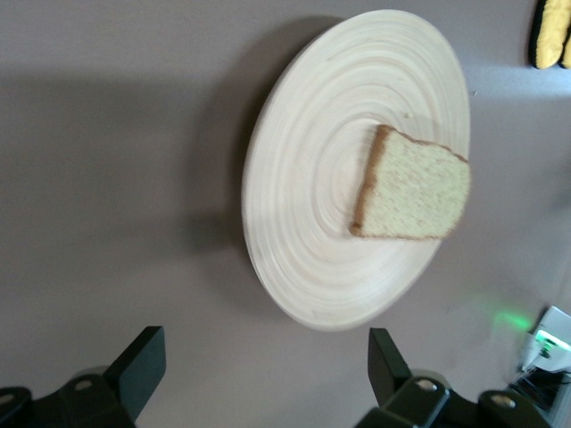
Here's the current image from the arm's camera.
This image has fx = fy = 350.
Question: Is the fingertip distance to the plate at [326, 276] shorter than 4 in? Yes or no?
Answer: No

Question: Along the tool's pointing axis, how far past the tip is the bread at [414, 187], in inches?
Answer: Approximately 8.8 in

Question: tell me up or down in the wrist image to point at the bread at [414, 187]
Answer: Up

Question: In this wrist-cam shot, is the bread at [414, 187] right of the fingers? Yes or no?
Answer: Yes

